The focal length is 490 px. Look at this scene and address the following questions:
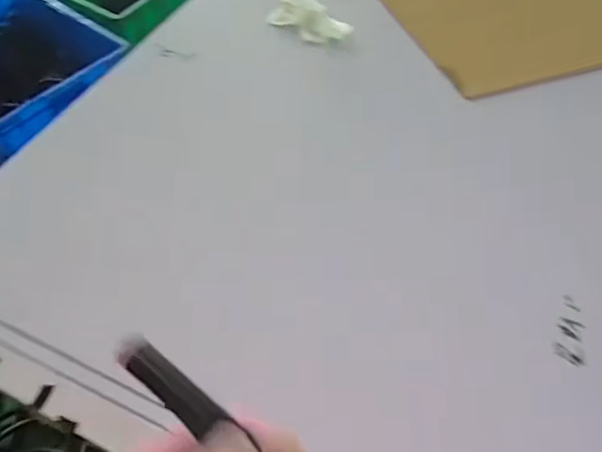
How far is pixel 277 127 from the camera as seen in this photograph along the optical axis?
600mm

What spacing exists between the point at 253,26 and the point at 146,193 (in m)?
0.258

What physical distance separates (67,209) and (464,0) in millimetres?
496

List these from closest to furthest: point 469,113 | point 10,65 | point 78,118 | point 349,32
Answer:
point 78,118 → point 469,113 → point 349,32 → point 10,65

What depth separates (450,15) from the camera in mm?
586

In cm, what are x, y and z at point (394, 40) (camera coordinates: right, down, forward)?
(11.9, -23.7, 63.1)

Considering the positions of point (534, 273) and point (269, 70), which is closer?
point (534, 273)

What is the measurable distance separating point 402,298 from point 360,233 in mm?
90

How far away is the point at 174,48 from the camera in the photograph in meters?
0.588

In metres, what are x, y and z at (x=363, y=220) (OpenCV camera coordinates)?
(0.075, -0.007, 0.599)

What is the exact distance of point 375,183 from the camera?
0.598 m

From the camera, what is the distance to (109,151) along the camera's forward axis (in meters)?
0.523

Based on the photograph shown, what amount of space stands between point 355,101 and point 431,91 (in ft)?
0.293

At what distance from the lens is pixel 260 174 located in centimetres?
59.8

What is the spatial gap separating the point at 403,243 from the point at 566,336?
20.2 centimetres

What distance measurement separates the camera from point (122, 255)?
0.524 meters

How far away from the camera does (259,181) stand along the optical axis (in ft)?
1.958

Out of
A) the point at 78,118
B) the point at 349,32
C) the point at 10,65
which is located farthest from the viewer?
the point at 10,65

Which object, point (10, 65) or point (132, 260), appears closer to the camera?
point (132, 260)

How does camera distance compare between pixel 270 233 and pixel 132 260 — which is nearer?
pixel 132 260

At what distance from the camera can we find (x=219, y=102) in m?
0.580

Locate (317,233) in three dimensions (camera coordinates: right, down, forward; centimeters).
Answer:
(2.0, 0.9, 60.4)

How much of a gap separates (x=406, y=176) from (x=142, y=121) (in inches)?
12.20
